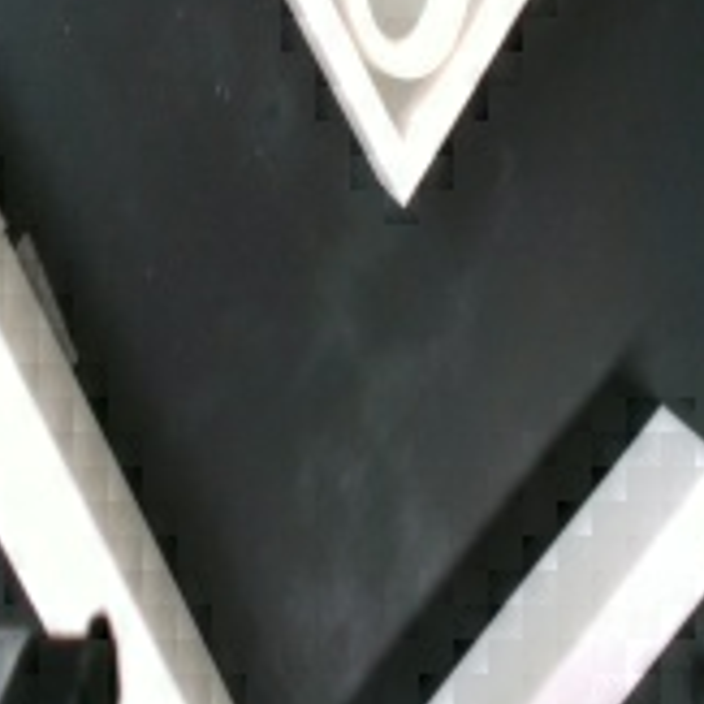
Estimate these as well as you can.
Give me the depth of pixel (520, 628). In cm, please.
22.2 centimetres
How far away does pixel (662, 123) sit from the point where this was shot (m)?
0.220 metres
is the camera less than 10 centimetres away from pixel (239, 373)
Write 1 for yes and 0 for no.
0
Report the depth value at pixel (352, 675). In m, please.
0.227 metres
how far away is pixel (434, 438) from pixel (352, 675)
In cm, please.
5.2 centimetres
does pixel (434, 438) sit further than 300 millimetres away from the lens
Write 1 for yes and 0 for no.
0
